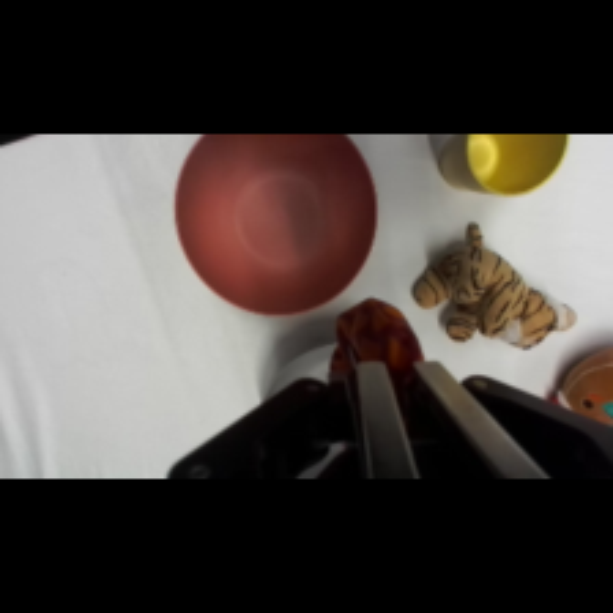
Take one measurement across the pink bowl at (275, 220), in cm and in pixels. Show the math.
Real span ≈ 17.3 cm
Edges: (179, 224), (373, 224)
Apparent span = 373 − 179 = 194 px
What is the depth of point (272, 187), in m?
0.334
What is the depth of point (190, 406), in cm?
39.4
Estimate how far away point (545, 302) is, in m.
0.321
